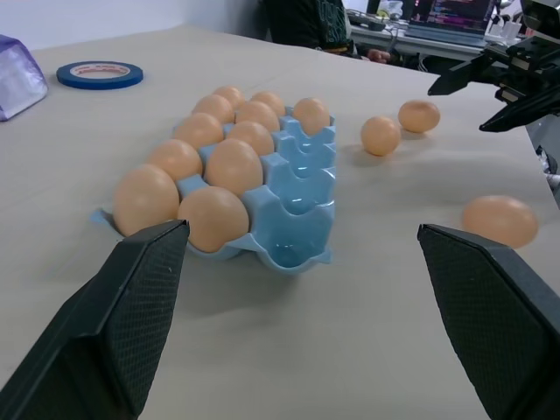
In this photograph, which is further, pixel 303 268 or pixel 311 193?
pixel 311 193

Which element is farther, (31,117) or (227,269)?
(31,117)

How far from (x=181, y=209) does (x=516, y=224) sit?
20.3cm

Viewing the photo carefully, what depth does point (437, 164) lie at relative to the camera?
1.146 ft

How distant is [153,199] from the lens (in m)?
0.185

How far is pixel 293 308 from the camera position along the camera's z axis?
0.186m

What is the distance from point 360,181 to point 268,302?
16.3cm

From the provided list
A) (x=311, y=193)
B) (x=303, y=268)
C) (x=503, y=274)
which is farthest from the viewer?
(x=311, y=193)

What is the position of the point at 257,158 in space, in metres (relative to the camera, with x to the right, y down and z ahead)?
(-0.014, -0.034, 0.221)

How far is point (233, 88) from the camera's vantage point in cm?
33.6

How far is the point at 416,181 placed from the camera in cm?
31.8

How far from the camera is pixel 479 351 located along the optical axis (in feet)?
0.240

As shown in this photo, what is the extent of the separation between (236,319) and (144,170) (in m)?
0.097

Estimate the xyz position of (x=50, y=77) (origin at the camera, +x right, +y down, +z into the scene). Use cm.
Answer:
(-31.4, -18.3, 46.4)

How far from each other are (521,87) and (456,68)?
77mm

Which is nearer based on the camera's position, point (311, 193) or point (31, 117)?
point (311, 193)

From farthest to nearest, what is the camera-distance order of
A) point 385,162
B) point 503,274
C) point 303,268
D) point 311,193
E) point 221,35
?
point 221,35 → point 385,162 → point 311,193 → point 303,268 → point 503,274

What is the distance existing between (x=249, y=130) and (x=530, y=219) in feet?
0.632

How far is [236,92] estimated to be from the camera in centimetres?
33.5

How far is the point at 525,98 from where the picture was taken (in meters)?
0.310

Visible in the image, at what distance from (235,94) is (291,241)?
0.192 m

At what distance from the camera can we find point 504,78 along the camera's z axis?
32.9 centimetres

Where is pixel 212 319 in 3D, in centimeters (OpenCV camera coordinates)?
(-3.5, 5.6, 17.7)
